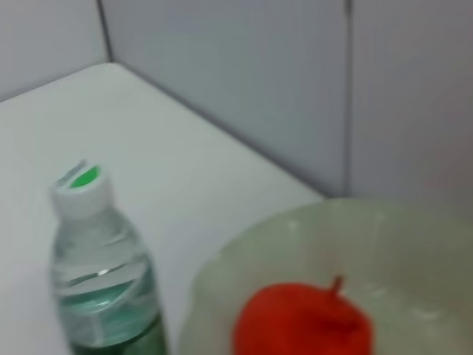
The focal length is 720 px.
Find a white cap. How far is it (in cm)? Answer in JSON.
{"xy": [82, 194], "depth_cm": 35.5}
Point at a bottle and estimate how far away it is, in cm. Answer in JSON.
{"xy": [102, 268], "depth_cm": 37.6}
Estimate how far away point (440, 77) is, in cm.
45.3
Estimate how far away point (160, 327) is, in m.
0.419
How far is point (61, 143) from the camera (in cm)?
74.3
